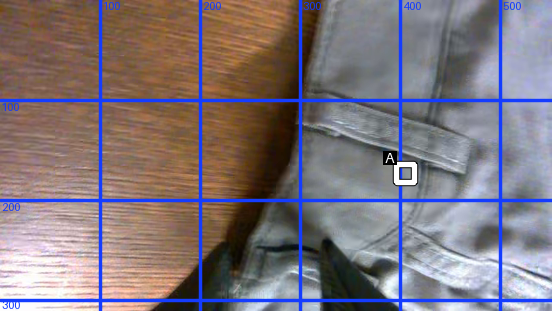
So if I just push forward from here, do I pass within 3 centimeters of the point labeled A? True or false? False
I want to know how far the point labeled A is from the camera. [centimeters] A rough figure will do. 10 centimeters
